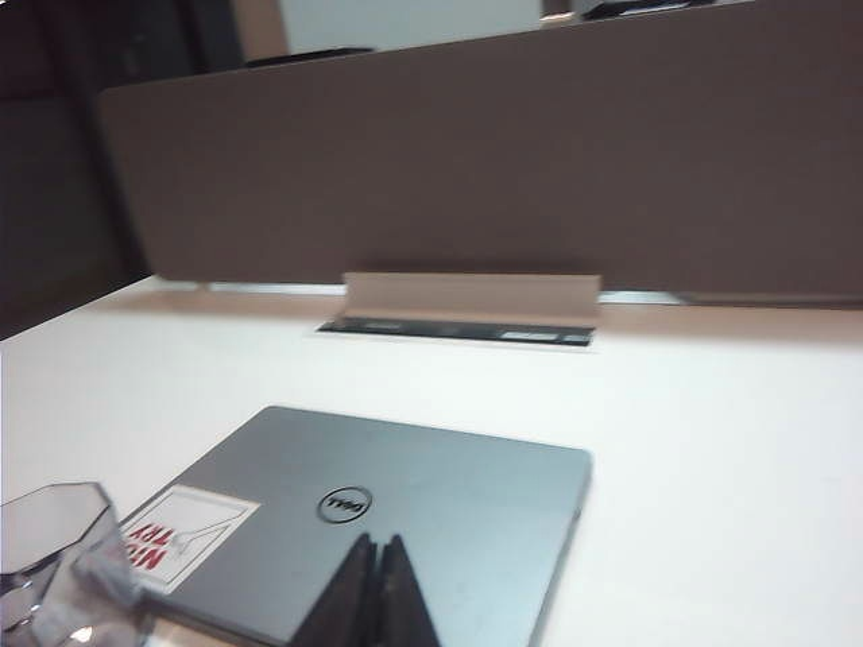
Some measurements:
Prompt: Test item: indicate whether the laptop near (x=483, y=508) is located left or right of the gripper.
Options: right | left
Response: right

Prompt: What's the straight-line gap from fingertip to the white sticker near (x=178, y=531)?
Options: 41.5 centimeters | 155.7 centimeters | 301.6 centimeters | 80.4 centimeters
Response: 41.5 centimeters

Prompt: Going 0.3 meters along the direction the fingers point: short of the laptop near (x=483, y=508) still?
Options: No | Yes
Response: No

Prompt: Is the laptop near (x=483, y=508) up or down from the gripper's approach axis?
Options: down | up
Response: down

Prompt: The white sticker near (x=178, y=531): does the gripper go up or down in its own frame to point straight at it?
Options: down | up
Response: down

